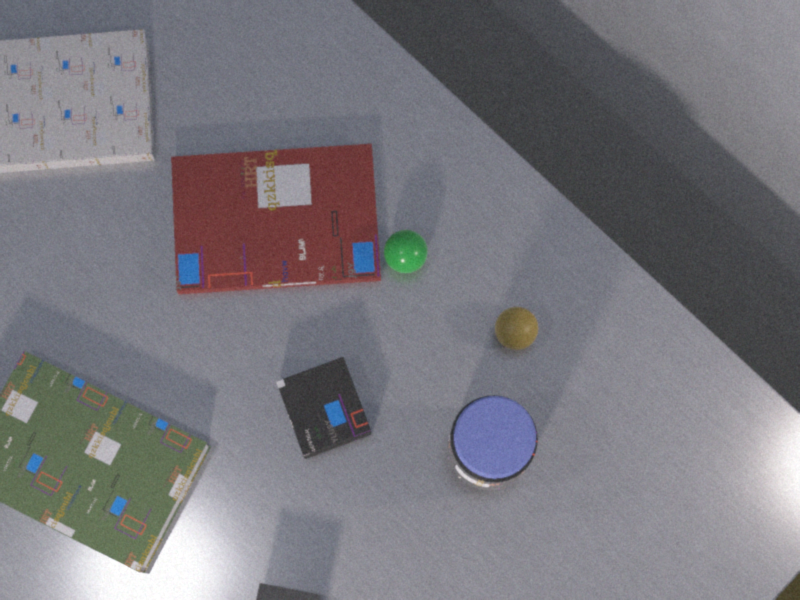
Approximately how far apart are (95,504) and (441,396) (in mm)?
351

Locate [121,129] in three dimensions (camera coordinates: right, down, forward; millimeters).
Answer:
(-282, -173, 1543)

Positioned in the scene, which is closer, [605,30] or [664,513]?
[664,513]

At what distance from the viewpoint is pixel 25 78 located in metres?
1.554

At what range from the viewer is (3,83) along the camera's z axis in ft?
5.093

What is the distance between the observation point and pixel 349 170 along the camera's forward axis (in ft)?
5.061

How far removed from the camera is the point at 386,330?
1526 millimetres

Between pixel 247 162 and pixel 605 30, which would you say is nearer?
pixel 247 162

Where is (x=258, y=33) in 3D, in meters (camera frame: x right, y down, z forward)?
(-0.148, -0.278, 1.590)

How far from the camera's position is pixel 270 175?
5.057ft

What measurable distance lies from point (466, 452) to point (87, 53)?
1.878 feet

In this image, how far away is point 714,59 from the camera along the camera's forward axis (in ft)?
4.950

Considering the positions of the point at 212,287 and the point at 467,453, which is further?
the point at 212,287

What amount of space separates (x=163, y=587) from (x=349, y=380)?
0.882ft

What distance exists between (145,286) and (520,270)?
14.89 inches

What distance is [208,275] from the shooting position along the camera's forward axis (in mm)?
1520

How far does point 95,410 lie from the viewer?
4.838 feet
